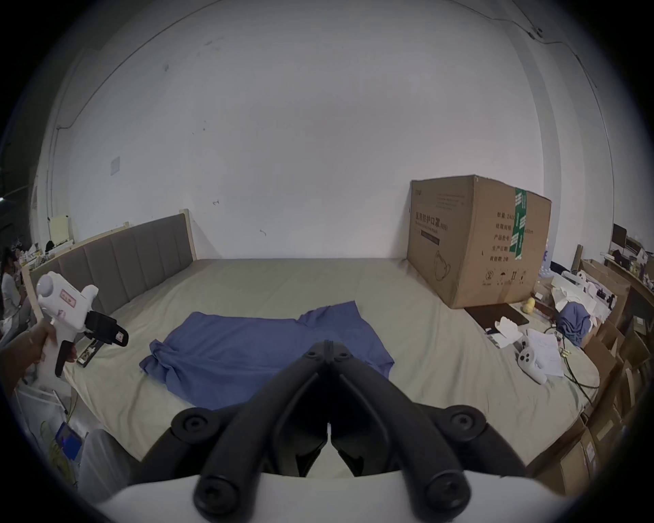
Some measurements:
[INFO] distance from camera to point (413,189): 102.7 cm
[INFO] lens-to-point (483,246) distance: 53.6 cm
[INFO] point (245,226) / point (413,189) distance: 107.1 cm
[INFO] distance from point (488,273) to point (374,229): 71.3 cm
